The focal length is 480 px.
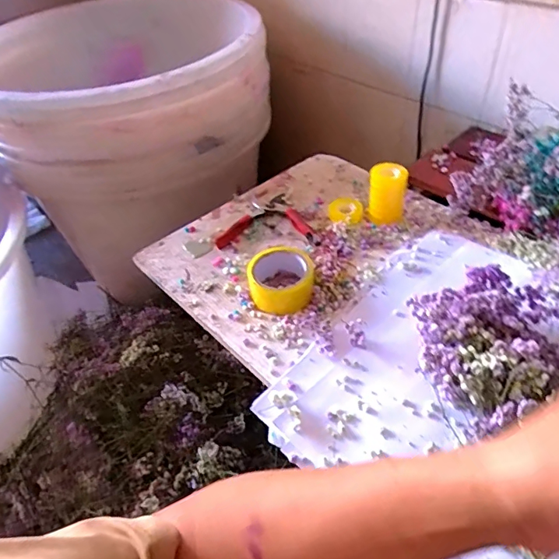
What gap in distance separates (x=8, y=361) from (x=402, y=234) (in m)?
0.793

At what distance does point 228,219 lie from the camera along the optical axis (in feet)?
2.946

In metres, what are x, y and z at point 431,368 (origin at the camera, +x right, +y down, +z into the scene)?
(0.179, 0.105, 0.561)

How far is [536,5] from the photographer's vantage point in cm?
93.4

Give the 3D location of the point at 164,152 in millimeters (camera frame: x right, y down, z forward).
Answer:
(-250, -277, 1041)

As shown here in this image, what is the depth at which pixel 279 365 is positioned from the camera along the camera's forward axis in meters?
0.649

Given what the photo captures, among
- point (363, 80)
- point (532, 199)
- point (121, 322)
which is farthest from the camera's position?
point (363, 80)

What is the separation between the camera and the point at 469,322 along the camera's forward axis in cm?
57.8

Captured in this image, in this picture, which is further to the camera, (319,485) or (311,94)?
(311,94)

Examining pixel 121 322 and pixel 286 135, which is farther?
pixel 286 135

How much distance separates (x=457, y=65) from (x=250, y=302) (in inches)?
30.71

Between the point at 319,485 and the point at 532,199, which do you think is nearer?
the point at 319,485

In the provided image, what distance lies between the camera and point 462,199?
2.759 feet

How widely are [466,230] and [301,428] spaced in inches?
18.63

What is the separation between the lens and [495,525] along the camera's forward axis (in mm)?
234

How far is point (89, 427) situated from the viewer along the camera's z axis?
0.972m

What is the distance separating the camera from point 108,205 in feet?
3.615

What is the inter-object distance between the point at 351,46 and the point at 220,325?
1.101 metres

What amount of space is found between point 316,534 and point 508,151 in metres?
0.798

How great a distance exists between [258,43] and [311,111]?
0.465 metres

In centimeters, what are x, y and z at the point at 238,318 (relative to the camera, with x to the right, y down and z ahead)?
(-6.1, 5.9, 71.2)

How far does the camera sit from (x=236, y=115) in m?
1.093

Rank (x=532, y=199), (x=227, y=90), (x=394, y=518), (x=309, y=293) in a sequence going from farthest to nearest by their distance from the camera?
1. (x=227, y=90)
2. (x=532, y=199)
3. (x=309, y=293)
4. (x=394, y=518)
